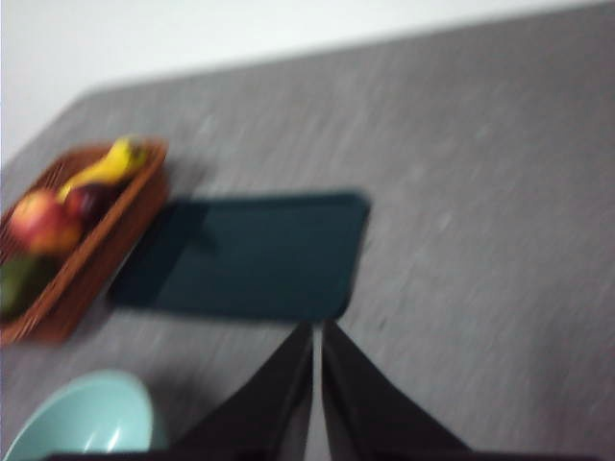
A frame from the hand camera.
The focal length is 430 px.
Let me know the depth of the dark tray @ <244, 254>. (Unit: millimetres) Around 443 mm.
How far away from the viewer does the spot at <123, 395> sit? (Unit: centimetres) Around 32.9 cm.
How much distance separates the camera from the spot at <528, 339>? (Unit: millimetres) Around 305 mm.
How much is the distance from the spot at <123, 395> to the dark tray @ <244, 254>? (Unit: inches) Around 6.6 in.
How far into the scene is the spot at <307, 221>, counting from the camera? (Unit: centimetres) Around 44.7 cm.
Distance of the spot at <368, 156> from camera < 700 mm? Yep.
